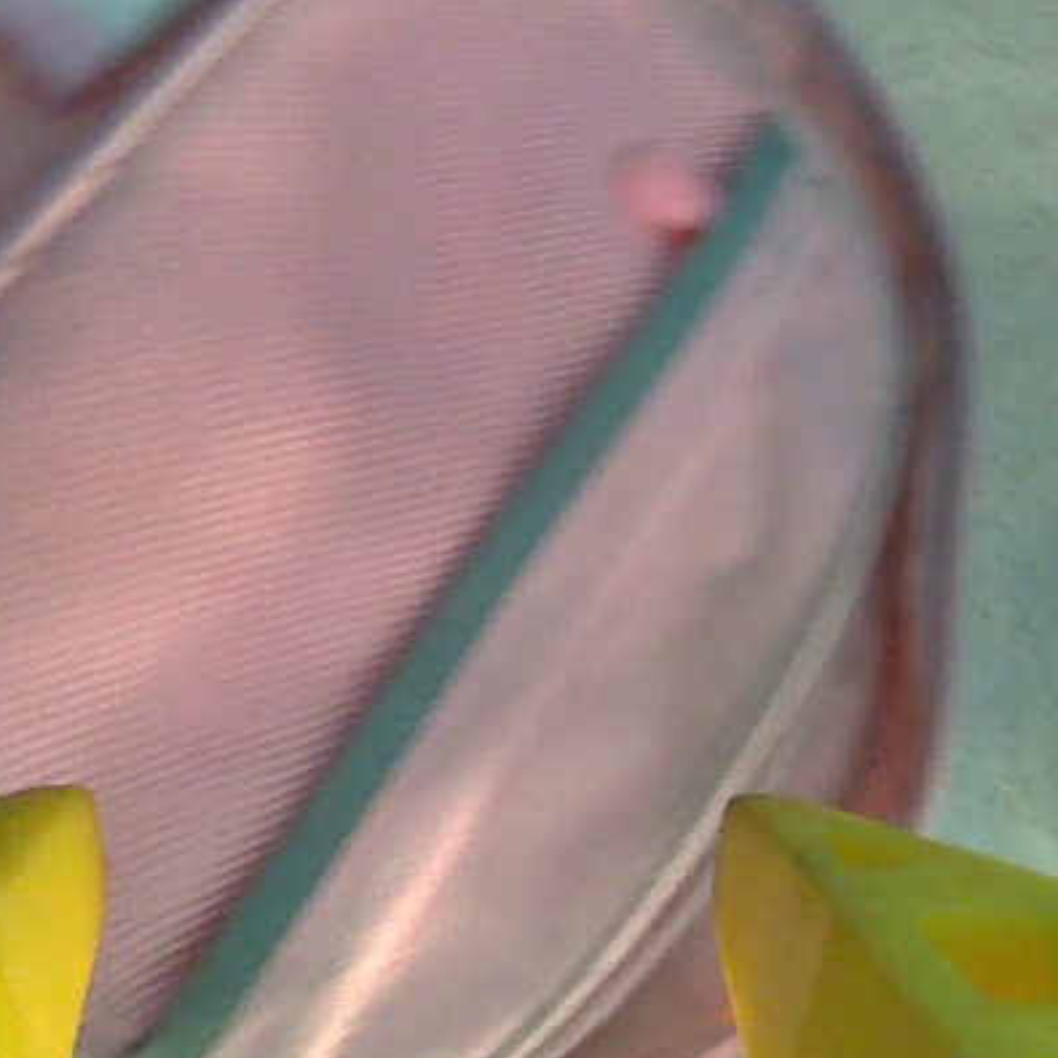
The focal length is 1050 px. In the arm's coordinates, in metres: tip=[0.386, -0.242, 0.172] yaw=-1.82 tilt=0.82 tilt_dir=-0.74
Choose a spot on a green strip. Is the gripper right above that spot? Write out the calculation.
Green strip: at (223, 978)
Going straight down, the gripper lands at: (189, 788)
Error right in the picture ≈ 0.006 m
Error up in the picture ≈ -0.027 m
Picture right, in the arm's axes = (cos(yaw), sin(yaw)) = (cos(-1.82), sin(-1.82)) = (-0.247, -0.969)
Picture up, in the arm's axes = (-sin(yaw), cos(yaw)) = (0.969, -0.247)
Move = error right × picture right + error up × picture up = 0.006 × (-0.247, -0.969) + (-0.027) × (0.969, -0.247) = (-0.028, 0.001) m
Goal = tip + move = (0.386, -0.242) + (-0.028, 0.001) = (0.358, -0.241) m
Distance to move = √((-0.028)² + 0.001²) = 0.028 m
Lined up (within 0.02 m)? 0.028 ≥ 0.02, so no
